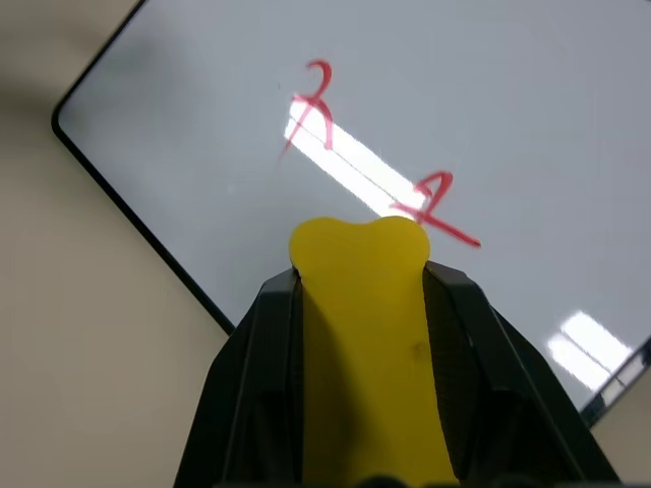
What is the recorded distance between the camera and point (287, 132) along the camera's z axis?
0.180 m

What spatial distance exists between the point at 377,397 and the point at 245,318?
3.5 centimetres

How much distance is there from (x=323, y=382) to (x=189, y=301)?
0.340 feet

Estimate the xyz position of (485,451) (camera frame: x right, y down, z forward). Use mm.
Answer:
(27, 35, 66)

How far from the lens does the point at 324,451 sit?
0.087m

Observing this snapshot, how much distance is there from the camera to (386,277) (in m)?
0.092

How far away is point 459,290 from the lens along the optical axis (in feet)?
0.258

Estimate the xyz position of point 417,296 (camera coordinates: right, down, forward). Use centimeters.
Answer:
(2.2, 1.2, 9.2)

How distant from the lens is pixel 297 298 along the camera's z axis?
0.086 metres

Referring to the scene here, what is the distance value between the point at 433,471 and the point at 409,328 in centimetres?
2.8

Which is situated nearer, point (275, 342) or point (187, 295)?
point (275, 342)

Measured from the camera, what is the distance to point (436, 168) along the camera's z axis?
161mm

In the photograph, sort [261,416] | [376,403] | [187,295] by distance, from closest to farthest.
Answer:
[261,416], [376,403], [187,295]

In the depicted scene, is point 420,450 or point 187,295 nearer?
point 420,450

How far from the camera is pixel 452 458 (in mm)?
76

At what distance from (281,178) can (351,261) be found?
0.096m

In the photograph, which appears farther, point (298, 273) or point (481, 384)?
point (298, 273)

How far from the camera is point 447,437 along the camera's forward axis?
78mm

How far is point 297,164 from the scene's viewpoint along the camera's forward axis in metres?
0.178

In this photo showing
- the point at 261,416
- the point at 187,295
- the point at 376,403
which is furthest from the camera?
the point at 187,295

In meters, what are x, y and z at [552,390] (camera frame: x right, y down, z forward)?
(0.036, 0.023, 0.061)

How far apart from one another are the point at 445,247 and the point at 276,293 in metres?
0.096
